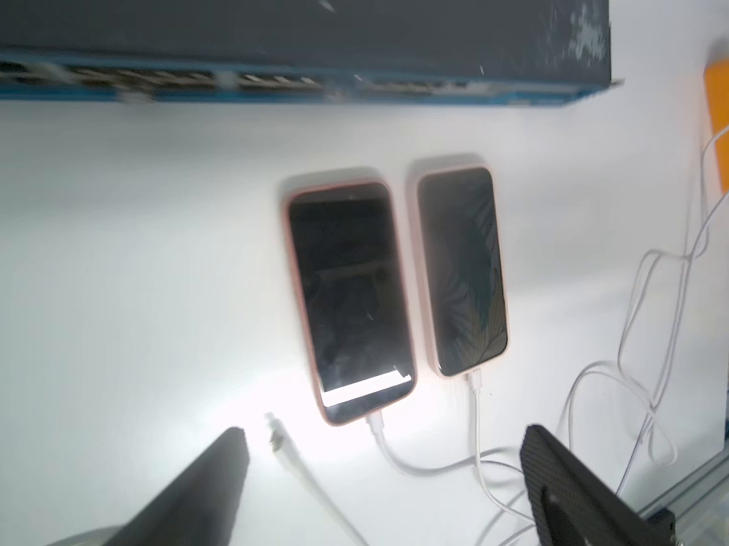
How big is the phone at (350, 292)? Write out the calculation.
True size ≈ 14.8 cm
Opposite edges: (334, 186), (368, 412)
Size in pixels = sqrt((368 - 334)^2 + (412 - 186)^2) = 229 px
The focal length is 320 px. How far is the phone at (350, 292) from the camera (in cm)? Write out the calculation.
Distance from the camera = focal length * true size / size in pixels = 320 * 14.8 / 229 = 20.7 cm
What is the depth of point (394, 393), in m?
0.236
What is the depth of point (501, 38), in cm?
21.1
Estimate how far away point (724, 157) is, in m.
0.406
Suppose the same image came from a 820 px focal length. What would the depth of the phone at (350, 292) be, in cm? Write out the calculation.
Distance from the camera = focal length * true size / size in pixels = 820 * 14.8 / 229 = 53.0 cm
